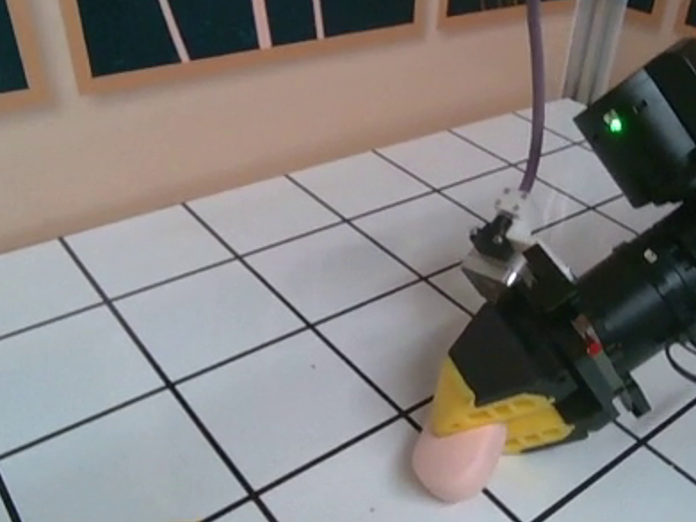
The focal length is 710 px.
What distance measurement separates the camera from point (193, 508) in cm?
35.8

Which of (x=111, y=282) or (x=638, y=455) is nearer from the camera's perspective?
(x=638, y=455)

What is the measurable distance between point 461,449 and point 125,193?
14.55 inches

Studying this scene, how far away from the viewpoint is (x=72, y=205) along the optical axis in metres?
0.572

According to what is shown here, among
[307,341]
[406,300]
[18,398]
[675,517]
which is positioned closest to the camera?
[675,517]

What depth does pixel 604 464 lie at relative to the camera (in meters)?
0.378

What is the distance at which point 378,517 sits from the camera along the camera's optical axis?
35.2 centimetres

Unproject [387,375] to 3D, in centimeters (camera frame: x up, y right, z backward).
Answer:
(-7.2, 2.5, -44.0)

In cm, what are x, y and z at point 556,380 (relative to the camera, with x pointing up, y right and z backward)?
(-5.7, 10.0, -32.6)

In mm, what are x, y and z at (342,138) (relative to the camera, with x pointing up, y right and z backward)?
(119, -4, -701)

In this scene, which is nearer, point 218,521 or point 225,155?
point 218,521

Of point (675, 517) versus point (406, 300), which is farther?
point (406, 300)

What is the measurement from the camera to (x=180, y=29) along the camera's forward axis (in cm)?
56.1

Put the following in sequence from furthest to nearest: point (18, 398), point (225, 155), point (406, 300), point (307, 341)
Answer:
point (225, 155) → point (406, 300) → point (307, 341) → point (18, 398)

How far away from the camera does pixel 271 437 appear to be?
39.7cm

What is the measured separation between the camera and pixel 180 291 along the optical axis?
509mm

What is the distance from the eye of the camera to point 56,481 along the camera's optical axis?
371 mm

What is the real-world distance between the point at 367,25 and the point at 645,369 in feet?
1.312

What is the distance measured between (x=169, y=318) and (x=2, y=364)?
0.102 meters

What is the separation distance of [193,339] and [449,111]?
1.410 ft

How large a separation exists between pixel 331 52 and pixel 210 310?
0.931ft

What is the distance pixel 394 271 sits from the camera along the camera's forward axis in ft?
1.757

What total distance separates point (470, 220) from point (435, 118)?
0.658ft
